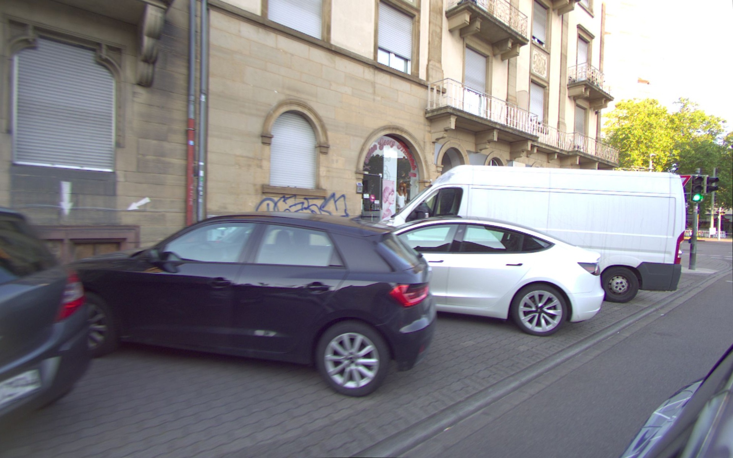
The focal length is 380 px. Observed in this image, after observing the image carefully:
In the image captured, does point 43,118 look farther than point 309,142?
No

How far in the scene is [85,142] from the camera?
271 inches

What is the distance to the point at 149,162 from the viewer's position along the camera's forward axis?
736 cm

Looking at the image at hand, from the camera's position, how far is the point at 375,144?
448 inches

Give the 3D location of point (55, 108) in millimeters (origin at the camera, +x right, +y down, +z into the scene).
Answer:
(-5335, -1942, 6616)

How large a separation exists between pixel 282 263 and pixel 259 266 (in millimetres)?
204

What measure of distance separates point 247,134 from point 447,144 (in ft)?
23.8

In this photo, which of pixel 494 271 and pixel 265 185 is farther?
pixel 265 185

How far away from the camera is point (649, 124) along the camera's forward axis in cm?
5604

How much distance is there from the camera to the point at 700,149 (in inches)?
2075

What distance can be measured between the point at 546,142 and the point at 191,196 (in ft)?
49.6

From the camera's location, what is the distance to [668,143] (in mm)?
55750

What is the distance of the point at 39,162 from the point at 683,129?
73.9 m

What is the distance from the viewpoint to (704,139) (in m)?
56.0

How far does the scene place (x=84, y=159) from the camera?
6.89 metres

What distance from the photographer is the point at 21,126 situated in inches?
251

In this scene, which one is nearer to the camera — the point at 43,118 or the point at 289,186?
the point at 43,118

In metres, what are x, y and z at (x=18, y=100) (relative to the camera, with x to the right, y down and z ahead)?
(-5.72, -1.99, 6.32)

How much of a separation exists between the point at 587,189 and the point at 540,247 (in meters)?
2.70

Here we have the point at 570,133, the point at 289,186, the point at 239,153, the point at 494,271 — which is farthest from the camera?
the point at 570,133

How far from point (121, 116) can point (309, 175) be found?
426cm

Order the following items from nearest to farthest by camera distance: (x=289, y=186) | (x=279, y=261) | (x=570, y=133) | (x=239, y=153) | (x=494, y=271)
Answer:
(x=279, y=261) → (x=494, y=271) → (x=239, y=153) → (x=289, y=186) → (x=570, y=133)

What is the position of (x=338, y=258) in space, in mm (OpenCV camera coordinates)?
(-197, 275, 3244)
